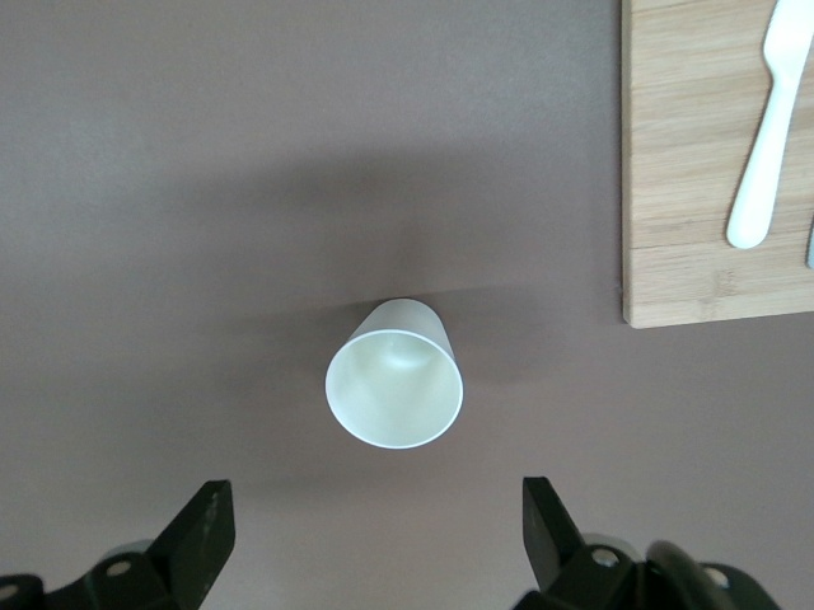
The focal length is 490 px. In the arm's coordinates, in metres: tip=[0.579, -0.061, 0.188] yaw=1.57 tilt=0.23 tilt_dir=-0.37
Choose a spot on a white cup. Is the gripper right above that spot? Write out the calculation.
White cup: at (394, 384)
Where the gripper would land: (412, 310)
Gap right in the picture ≈ -0.011 m
Gap up in the picture ≈ -0.047 m
Picture right, in the arm's axes = (cos(yaw), sin(yaw)) = (cos(1.57), sin(1.57)) = (0.001, 1.000)
Picture up, in the arm's axes = (-sin(yaw), cos(yaw)) = (-1.000, 0.001)
Move = gap right · picture right + gap up · picture up = -0.011 · (0.001, 1.000) + (-0.047) · (-1.000, 0.001) = (0.047, -0.011) m
New position = tip + move = (0.579, -0.061) + (0.047, -0.011) = (0.626, -0.072) m
Length of the move = √(0.047² + (-0.011)²) = 0.048 m
Lined up (within 0.02 m)? 0.048 ≥ 0.02, so no
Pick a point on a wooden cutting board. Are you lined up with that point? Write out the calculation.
Wooden cutting board: at (696, 83)
Where the gripper would land: (412, 310)
Gap right in the picture ≈ 0.160 m
Gap up in the picture ≈ 0.137 m
Picture right, in the arm's axes = (cos(yaw), sin(yaw)) = (cos(1.57), sin(1.57)) = (0.001, 1.000)
Picture up, in the arm's axes = (-sin(yaw), cos(yaw)) = (-1.000, 0.001)
Move = gap right · picture right + gap up · picture up = 0.160 · (0.001, 1.000) + 0.137 · (-1.000, 0.001) = (-0.137, 0.160) m
New position = tip + move = (0.579, -0.061) + (-0.137, 0.160) = (0.442, 0.099) m
Length of the move = √((-0.137)² + 0.160²) = 0.211 m
Lined up (within 0.02 m)? 0.211 ≥ 0.02, so no
